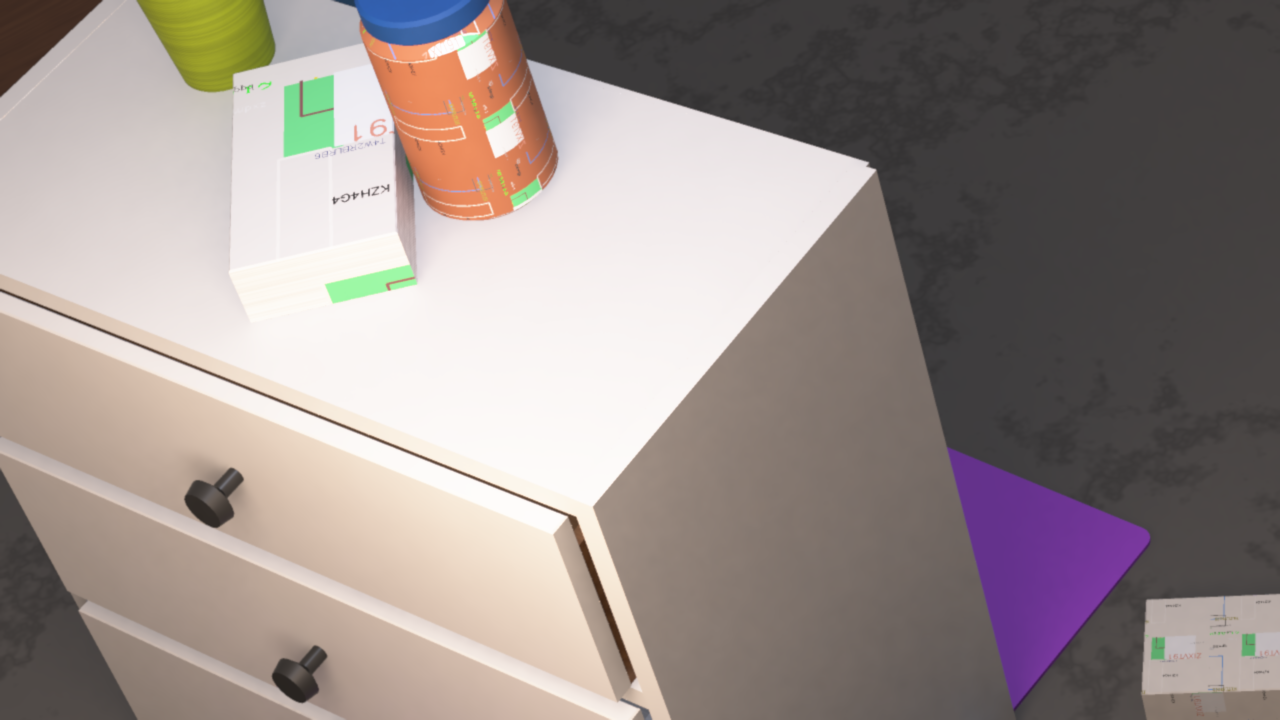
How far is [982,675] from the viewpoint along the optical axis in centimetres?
191.5

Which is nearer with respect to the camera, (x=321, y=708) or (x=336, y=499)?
(x=336, y=499)

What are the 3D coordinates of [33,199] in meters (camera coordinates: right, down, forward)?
(-0.328, -0.087, 1.808)

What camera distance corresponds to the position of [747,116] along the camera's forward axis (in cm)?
241.9

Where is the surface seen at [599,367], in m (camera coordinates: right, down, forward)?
(-0.020, 0.004, 1.611)

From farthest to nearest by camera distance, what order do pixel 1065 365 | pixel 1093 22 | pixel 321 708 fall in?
pixel 1093 22 > pixel 1065 365 > pixel 321 708

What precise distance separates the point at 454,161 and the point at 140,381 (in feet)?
0.678

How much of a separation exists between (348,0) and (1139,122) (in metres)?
1.015

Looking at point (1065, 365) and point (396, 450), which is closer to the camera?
point (396, 450)

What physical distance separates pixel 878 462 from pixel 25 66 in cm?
244.7

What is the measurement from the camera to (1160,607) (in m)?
1.973

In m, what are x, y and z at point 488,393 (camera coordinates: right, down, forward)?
(-0.073, 0.016, 1.617)

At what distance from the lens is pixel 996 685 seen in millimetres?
1933

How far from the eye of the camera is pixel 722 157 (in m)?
1.697

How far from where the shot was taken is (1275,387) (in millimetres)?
2113

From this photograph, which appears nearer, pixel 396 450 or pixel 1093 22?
pixel 396 450

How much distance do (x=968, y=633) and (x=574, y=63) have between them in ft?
2.511

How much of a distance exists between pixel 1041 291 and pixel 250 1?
0.650m

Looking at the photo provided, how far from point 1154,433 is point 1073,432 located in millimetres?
52

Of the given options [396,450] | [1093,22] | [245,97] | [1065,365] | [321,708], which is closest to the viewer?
[396,450]

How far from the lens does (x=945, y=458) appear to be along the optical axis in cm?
180.6

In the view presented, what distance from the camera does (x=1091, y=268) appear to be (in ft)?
7.305

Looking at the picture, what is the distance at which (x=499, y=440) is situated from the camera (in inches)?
62.68
